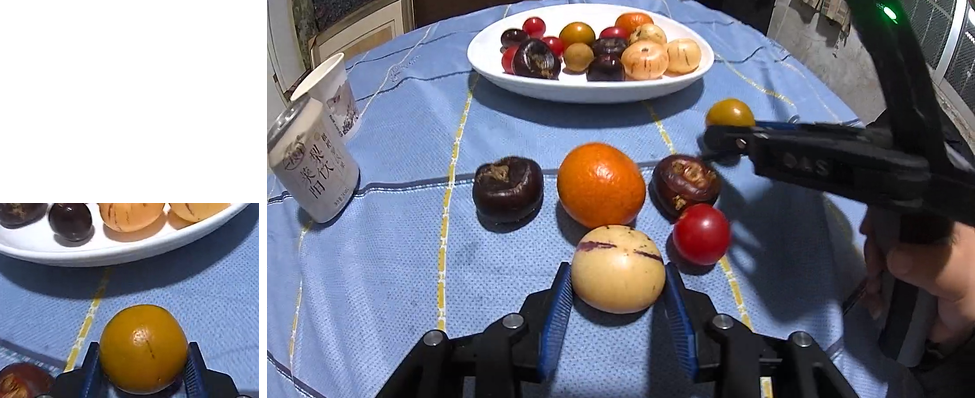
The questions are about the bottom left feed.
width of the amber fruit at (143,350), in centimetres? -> My estimate is 3.5 cm.
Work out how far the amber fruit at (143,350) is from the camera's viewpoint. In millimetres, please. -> Its depth is about 100 mm.
